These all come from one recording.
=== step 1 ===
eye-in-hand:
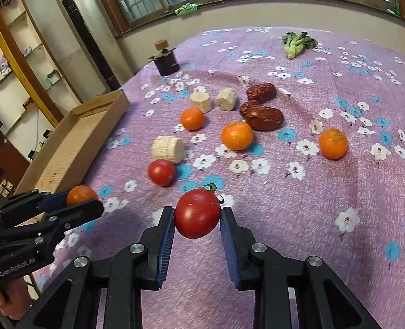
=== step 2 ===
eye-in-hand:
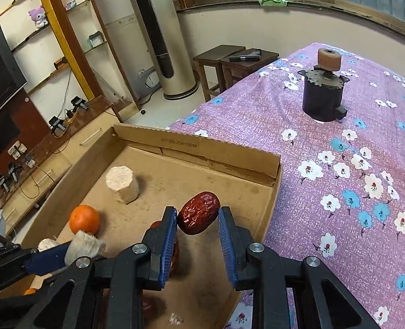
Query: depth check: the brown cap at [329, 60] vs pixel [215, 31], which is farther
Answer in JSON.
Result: {"value": "pixel [215, 31]"}
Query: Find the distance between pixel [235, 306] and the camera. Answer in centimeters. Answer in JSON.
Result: {"value_cm": 8.2}
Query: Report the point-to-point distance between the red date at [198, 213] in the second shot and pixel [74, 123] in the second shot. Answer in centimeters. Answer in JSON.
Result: {"value_cm": 174.2}
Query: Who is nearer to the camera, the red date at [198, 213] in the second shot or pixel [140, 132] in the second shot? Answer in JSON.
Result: {"value": "red date at [198, 213] in the second shot"}
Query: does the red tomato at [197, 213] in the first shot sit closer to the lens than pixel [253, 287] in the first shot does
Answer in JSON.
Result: {"value": false}
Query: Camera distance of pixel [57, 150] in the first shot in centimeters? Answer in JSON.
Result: {"value_cm": 36.9}
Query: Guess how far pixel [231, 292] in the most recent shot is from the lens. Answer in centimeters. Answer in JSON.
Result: {"value_cm": 11.5}
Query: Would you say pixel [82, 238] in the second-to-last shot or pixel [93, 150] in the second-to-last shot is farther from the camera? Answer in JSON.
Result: {"value": "pixel [93, 150] in the second-to-last shot"}
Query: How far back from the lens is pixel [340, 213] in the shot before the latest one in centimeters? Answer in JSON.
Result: {"value_cm": 13.5}
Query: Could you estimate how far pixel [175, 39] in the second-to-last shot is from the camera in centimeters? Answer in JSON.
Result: {"value_cm": 143.6}
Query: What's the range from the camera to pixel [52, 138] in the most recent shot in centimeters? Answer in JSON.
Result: {"value_cm": 132.9}
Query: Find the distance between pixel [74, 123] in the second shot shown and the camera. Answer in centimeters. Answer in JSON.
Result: {"value_cm": 138.7}
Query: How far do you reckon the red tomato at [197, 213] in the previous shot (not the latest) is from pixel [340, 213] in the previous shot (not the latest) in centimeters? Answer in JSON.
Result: {"value_cm": 13.1}
